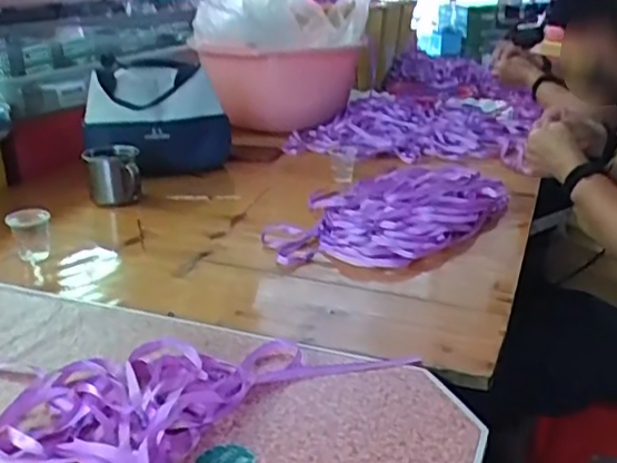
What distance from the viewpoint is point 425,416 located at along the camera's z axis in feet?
1.779

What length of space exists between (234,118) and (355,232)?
2.720ft

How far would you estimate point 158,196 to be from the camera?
1072 mm

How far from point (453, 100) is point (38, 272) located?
41.01 inches

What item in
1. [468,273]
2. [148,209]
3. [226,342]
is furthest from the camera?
[148,209]

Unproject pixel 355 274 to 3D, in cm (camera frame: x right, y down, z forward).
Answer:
(5.7, 5.2, 80.3)

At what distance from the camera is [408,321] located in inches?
27.07

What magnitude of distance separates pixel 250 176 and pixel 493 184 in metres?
0.453

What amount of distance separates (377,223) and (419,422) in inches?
14.82

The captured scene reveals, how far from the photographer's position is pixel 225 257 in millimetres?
855

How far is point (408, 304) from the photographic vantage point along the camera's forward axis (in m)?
0.719

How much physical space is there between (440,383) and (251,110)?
113.1 cm

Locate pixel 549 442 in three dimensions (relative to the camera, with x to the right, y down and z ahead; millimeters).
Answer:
(415, 362, 1118)

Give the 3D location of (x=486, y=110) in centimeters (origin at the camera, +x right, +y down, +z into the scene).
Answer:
(40.5, -27.4, 148.5)

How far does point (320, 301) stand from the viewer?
0.729 metres

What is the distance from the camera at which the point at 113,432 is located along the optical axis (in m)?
0.510

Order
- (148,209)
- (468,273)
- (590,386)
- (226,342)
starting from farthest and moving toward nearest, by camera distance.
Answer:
(148,209) > (590,386) > (468,273) > (226,342)

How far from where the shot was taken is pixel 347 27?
173.6 centimetres

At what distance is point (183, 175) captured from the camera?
3.945 feet

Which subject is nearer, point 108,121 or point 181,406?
point 181,406

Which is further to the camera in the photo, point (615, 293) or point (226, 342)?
point (615, 293)

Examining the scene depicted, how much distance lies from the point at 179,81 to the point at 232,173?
0.196 meters

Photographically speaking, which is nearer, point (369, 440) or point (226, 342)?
point (369, 440)
